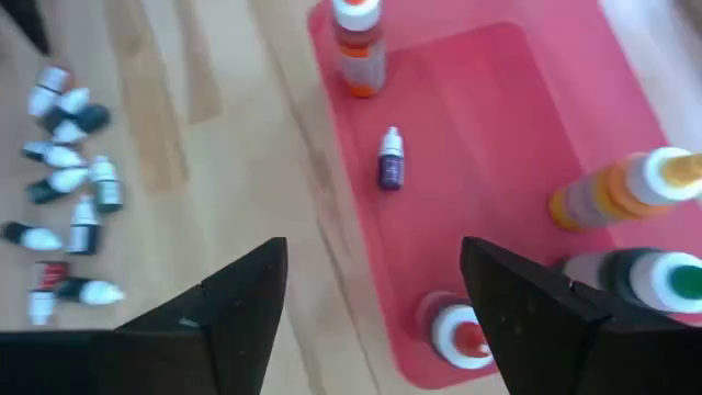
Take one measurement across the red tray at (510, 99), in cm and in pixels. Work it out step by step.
Real size ≈ 23.9 cm
Edge pixels: (355, 201), (656, 123)
Size in the image = √((656 − 355)² + (201 − 123)²) = 311 px
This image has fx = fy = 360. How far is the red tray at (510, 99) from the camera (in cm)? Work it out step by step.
Depth = focal length × real size / size in the image = 360 × 23.9 / 311 = 27.7 cm
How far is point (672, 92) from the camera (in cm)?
27.6
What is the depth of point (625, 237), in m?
0.26
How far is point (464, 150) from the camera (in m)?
0.28
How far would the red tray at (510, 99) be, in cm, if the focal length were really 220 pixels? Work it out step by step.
Depth = focal length × real size / size in the image = 220 × 23.9 / 311 = 16.9 cm
